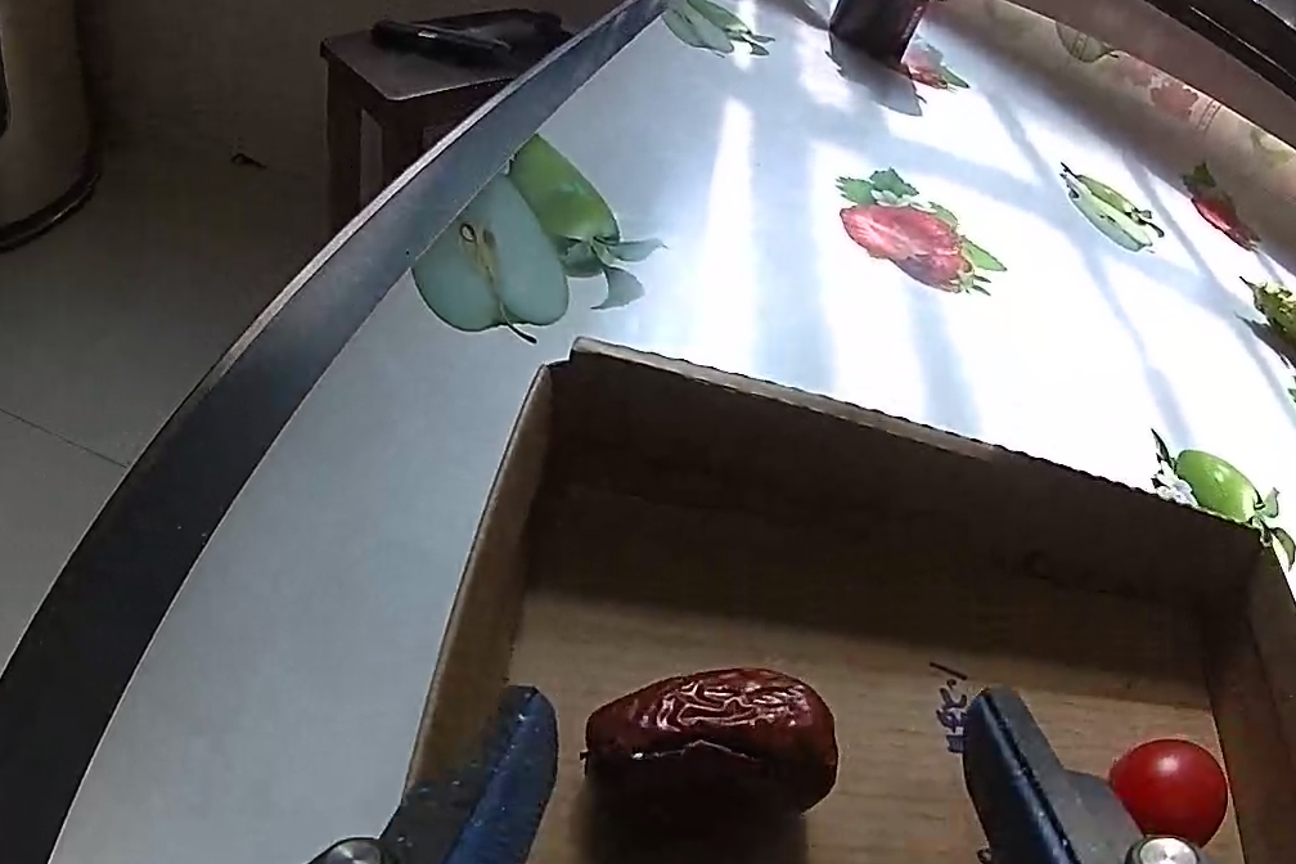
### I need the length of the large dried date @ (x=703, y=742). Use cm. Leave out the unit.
4.3

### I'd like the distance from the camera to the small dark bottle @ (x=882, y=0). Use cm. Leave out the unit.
43.5

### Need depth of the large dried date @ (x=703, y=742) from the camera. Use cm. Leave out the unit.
12.6

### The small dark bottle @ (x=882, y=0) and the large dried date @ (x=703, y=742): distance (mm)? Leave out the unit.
481

